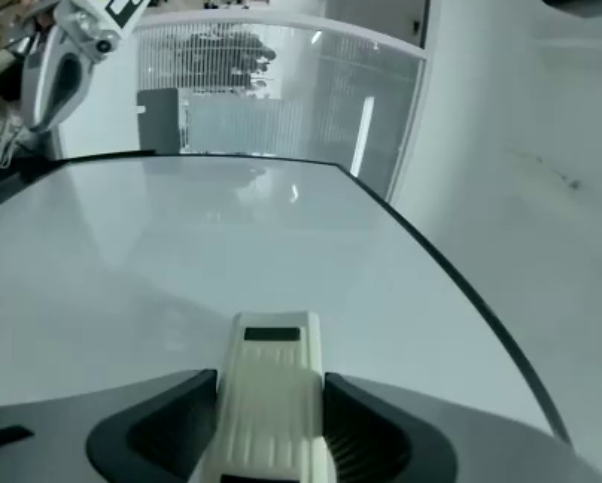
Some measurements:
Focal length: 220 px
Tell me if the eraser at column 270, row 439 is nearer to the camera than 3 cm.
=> no
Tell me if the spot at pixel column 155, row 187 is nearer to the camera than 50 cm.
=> yes
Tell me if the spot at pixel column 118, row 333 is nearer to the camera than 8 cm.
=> no
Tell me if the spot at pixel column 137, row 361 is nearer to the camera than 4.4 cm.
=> no
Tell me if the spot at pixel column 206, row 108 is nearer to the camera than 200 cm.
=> yes
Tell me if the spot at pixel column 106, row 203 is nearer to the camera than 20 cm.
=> no
